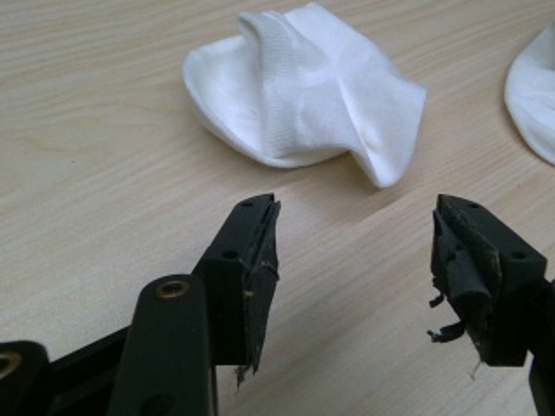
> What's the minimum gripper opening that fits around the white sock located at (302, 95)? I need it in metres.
0.097 m
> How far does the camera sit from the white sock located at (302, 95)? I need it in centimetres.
15.3 cm
